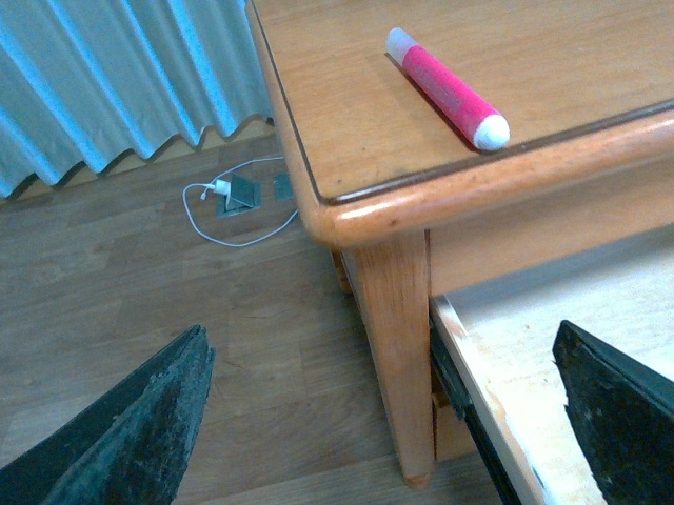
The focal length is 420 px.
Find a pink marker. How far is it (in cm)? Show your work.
Position in the image: (449, 88)
Edges: (433, 102), (458, 77)
Apparent span = sqrt((458 - 433)^2 + (102 - 77)^2) = 35 px
Real span: about 1.6 cm
Distance from the camera = focal length * real span / apparent span = 420 * 1.6 / 35 = 19.2 cm
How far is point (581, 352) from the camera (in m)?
0.089
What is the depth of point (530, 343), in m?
0.320
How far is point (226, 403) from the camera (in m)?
0.704
